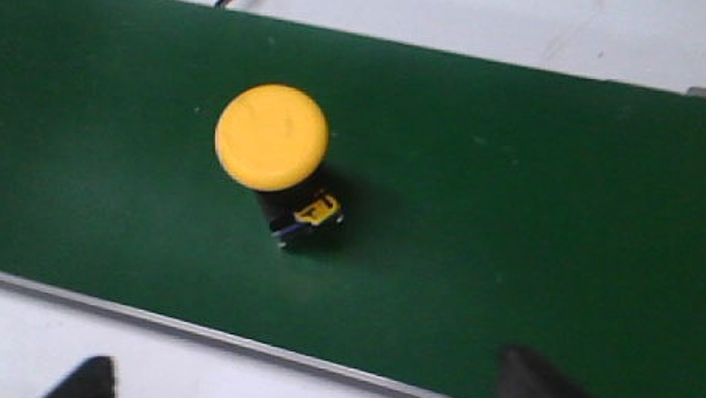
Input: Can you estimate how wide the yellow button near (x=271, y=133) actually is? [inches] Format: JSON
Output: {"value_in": 1.4}
